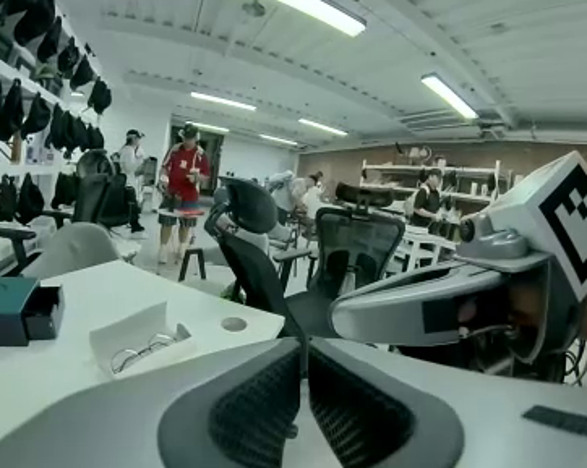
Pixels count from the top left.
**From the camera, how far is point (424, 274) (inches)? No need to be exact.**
Estimated at 7 in.

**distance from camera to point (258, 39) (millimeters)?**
Estimated at 2571 mm.

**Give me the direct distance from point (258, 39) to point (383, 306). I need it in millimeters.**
That's roughly 3531 mm.

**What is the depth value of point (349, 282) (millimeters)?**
Roughly 1478 mm from the viewpoint.

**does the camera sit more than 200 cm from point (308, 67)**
yes

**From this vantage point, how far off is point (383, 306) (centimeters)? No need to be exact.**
Looks like 14 cm.

